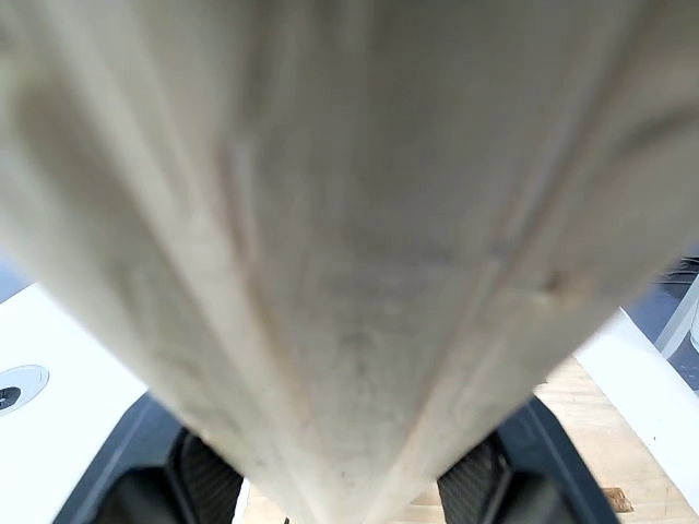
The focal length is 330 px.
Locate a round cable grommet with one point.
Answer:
(14, 390)

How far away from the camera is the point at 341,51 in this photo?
3.2 cm

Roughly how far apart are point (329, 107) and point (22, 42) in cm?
3.3

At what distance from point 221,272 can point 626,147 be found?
2.04 inches

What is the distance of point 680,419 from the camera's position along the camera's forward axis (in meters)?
0.248

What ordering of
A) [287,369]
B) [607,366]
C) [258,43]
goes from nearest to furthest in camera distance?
[258,43] → [287,369] → [607,366]

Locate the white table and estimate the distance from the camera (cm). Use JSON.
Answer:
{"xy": [66, 350], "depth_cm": 32.1}

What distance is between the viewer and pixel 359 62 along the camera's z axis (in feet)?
0.108

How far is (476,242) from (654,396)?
0.335 meters

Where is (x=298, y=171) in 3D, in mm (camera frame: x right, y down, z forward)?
(-6, -13, 38)

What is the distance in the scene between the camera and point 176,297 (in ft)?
0.154

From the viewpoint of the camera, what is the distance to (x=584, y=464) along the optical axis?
53mm

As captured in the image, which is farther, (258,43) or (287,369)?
(287,369)

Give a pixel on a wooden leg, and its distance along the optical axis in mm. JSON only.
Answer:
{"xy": [351, 252], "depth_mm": 43}

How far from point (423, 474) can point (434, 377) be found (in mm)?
27

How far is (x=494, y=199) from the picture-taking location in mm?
40

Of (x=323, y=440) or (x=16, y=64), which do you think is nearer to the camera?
(x=16, y=64)

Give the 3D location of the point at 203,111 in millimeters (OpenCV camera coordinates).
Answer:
(-16, -19, 36)

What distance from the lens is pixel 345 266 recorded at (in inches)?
1.73

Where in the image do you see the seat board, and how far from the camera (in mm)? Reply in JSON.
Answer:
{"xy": [590, 411], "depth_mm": 185}

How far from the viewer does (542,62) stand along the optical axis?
0.034 m
